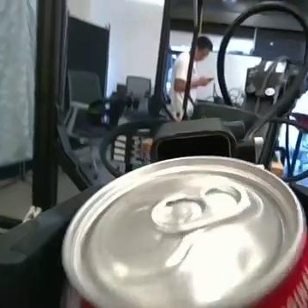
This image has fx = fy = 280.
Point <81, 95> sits 134.5 inches from the camera.
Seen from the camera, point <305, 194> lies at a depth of 3.6 inches.
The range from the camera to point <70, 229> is 3.0 inches.
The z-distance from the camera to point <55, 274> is 2.9 inches.
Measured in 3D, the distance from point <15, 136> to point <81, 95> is 38.7 inches.
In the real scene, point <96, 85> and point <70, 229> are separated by 144.2 inches, point to point.
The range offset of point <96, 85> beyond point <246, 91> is 126.6 inches.
